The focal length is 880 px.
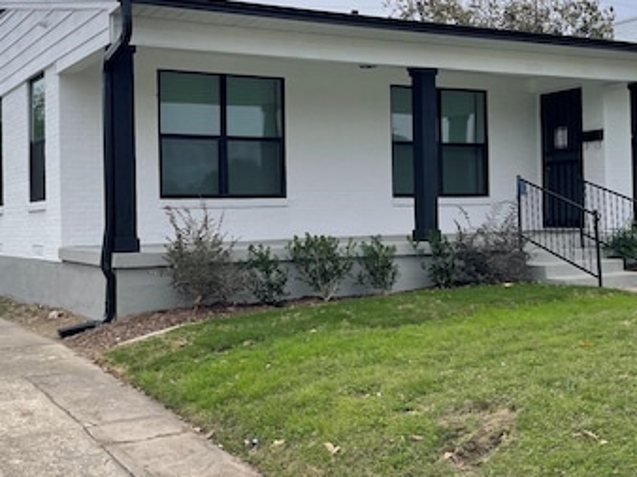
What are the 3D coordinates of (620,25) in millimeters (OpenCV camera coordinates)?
(6356, -4485, 18460)

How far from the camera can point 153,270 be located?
9.96 metres

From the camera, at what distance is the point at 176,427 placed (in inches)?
242

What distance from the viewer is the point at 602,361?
5.87 metres

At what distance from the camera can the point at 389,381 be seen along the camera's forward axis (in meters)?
5.92

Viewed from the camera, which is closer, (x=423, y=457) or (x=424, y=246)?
(x=423, y=457)

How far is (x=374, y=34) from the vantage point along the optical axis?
37.1 ft

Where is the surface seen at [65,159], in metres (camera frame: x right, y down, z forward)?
(-3.30, -1.03, 11.35)

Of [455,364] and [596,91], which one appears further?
[596,91]

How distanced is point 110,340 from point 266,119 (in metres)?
4.38

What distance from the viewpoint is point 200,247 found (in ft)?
31.9

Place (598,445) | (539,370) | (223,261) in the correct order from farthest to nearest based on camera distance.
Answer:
(223,261) → (539,370) → (598,445)

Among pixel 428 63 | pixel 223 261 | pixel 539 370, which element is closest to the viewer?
pixel 539 370

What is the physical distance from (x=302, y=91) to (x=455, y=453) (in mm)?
8433

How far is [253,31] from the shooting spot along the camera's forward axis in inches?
413

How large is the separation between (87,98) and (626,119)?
8.32m

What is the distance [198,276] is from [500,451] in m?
5.59

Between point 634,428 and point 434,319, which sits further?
point 434,319

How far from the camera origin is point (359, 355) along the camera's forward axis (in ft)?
22.3

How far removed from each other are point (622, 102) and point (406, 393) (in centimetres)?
987

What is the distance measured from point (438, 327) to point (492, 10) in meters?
29.7

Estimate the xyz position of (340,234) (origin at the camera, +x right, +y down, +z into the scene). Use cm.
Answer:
(31, -6, 1274)

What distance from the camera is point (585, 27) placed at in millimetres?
35954
